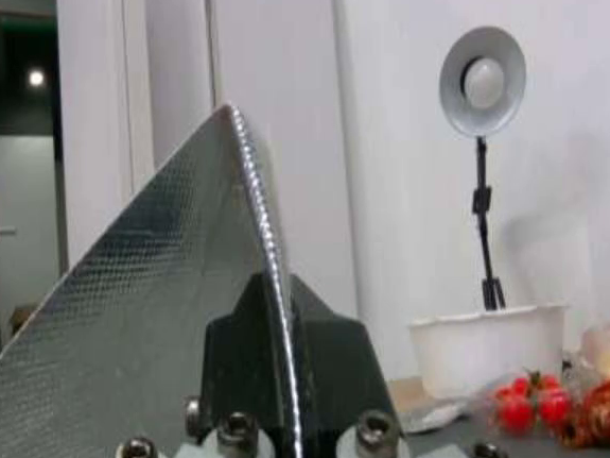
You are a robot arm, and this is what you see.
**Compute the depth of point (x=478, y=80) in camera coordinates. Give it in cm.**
84.0cm

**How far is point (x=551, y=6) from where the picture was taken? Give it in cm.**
106.0cm

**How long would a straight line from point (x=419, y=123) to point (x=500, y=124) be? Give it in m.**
0.527m

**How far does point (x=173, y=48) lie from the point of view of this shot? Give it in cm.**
144.5cm

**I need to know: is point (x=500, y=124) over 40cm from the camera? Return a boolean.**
True

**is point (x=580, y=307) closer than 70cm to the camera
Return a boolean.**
False

